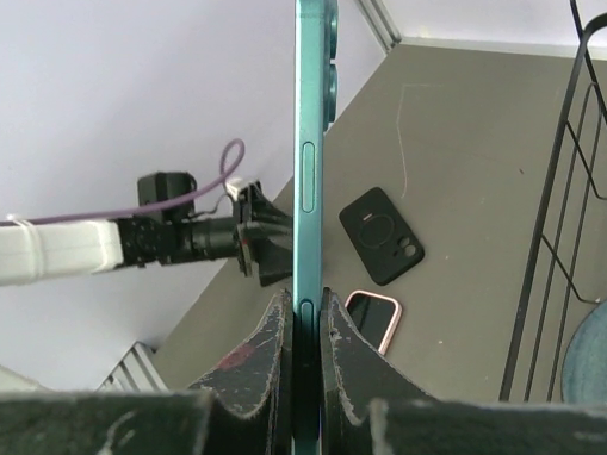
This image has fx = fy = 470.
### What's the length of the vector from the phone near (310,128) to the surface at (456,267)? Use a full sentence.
The real-world distance between the phone near (310,128) and the surface at (456,267) is approximately 46.9 cm.

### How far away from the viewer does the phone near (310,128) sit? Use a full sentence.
In this image, the depth of the phone near (310,128) is roughly 11.7 cm.

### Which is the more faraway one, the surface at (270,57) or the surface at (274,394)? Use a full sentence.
From the camera's viewpoint, the farther of the surface at (270,57) and the surface at (274,394) is the surface at (270,57).

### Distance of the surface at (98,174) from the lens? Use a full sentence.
The depth of the surface at (98,174) is 69.1 cm.

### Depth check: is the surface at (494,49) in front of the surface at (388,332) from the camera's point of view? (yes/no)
No.

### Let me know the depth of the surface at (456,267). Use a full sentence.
The estimated depth of the surface at (456,267) from the camera is 54.4 cm.

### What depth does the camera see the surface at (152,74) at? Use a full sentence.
The z-distance from the camera to the surface at (152,74) is 68.7 cm.

